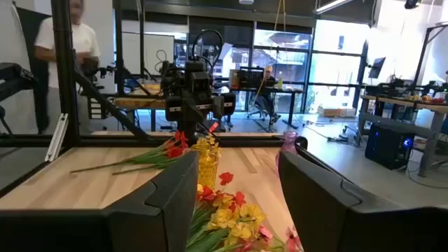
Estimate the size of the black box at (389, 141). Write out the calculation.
Real size ≈ 49.3 cm
Edges: (384, 166), (393, 128)
Apparent size = √((393 - 384)² + (166 - 128)²) = 39 px
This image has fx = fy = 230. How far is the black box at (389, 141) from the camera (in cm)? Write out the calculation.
Distance from the camera = focal length × real size / apparent size = 230 × 49.3 / 39 = 290.7 cm
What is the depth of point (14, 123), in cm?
281.6
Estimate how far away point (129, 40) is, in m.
2.813
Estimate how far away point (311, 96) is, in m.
4.992
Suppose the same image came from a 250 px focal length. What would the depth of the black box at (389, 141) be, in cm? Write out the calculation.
Distance from the camera = focal length × real size / apparent size = 250 × 49.3 / 39 = 316.0 cm
